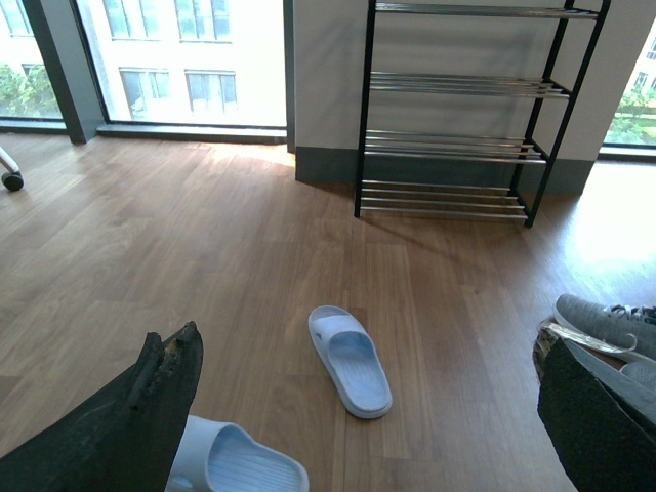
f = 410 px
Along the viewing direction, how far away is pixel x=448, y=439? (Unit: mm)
Estimated at 611 millimetres.
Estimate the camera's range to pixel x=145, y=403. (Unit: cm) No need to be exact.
Estimated at 7 centimetres.
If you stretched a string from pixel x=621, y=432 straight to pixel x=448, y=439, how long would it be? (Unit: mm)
~607 millimetres
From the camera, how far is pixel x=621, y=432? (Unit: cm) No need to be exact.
It's 7 centimetres away.
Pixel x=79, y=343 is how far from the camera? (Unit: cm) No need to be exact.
75 centimetres from the camera.
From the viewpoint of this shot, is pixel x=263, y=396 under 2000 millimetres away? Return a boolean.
True
